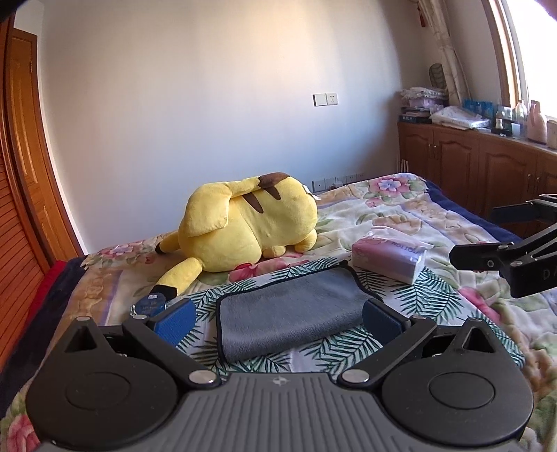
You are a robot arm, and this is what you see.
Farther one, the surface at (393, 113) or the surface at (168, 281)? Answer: the surface at (393, 113)
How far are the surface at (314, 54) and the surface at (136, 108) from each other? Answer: 119 centimetres
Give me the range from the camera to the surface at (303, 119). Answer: 156 centimetres
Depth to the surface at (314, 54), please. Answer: 137 centimetres
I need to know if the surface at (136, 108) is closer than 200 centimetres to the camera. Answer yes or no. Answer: yes
